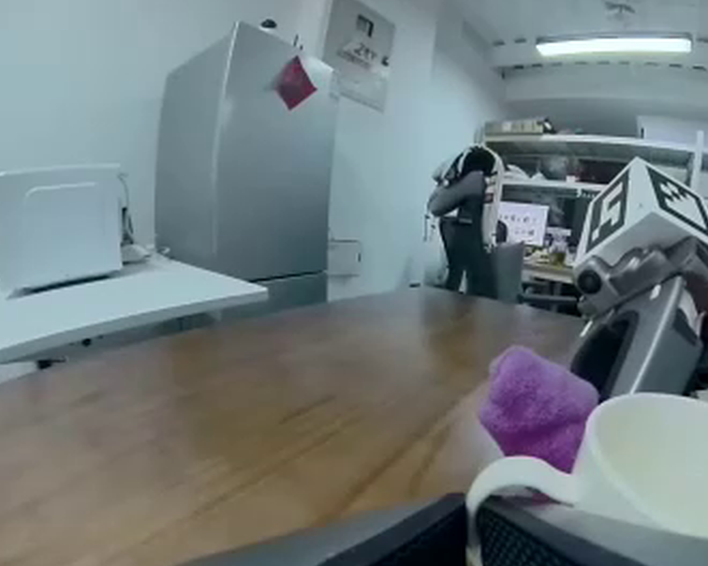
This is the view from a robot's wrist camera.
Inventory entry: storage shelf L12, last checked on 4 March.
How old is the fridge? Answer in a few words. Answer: Can't tell from the photo.
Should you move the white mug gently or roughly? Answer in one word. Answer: Gently
Please give distance of the fridge located at column 241, row 153 from point column 451, row 129. (in meters) Answer: 2.12 m
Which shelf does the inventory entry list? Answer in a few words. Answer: Shelf L12
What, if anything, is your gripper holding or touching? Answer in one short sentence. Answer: The white mug's handle is at my gripper's jaws, and the other gripper in view seems to be holding a purple cloth.
